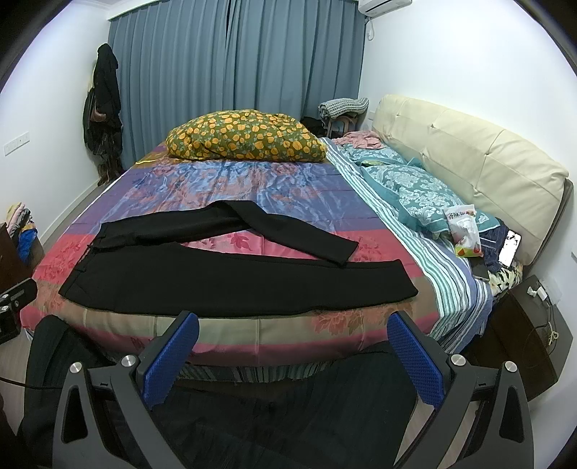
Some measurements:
snack bag (x, y): (465,231)
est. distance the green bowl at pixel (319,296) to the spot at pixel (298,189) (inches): not in view
camera range to the cream headboard at pixel (469,152) (inches): 29.1
